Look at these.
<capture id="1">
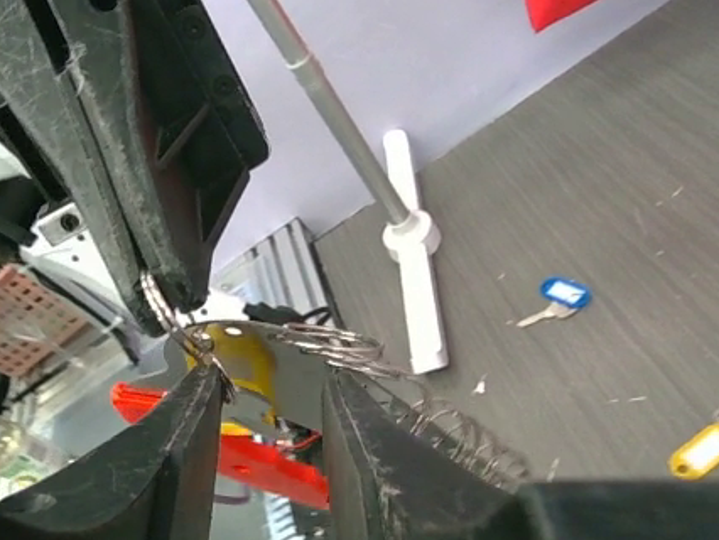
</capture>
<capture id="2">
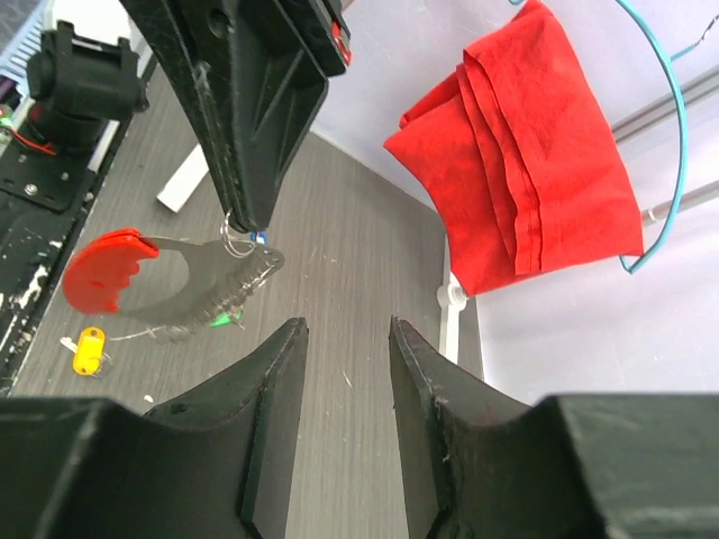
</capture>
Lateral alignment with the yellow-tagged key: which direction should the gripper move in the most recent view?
left
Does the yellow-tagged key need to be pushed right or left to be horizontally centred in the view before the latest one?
left
